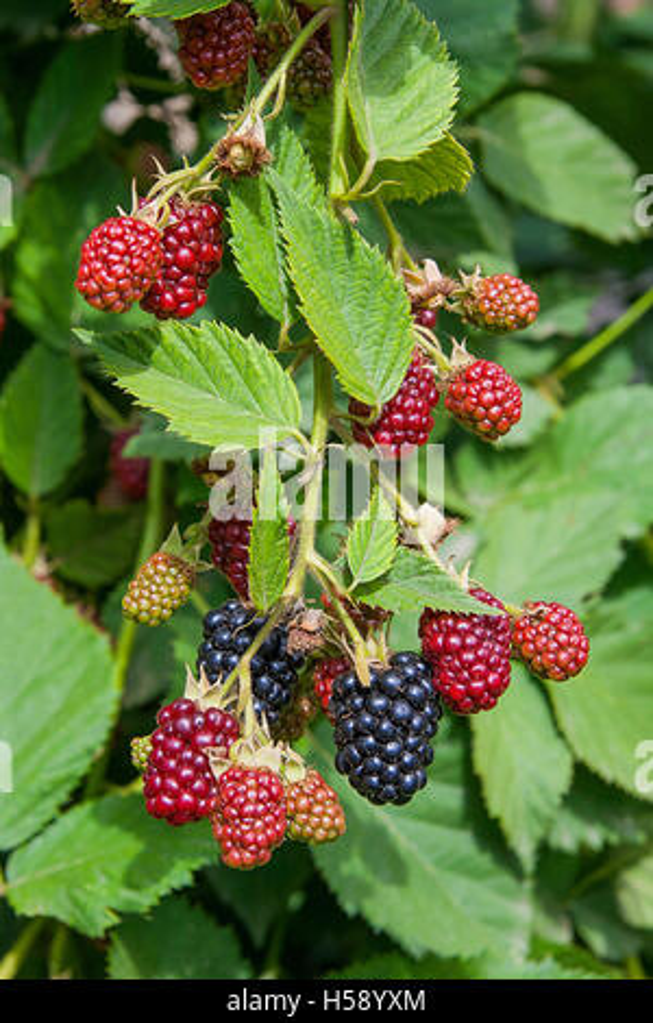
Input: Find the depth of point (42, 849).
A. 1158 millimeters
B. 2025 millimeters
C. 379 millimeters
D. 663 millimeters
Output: C. 379 millimeters
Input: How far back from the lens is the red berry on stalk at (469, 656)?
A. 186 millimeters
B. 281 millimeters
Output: B. 281 millimeters
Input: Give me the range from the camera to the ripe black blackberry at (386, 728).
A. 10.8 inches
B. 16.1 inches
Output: A. 10.8 inches
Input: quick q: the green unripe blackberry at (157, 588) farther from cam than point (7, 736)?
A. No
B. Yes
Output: A. No
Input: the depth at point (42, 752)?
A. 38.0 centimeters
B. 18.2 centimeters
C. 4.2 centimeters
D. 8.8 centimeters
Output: A. 38.0 centimeters
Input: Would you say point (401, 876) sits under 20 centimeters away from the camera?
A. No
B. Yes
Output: A. No
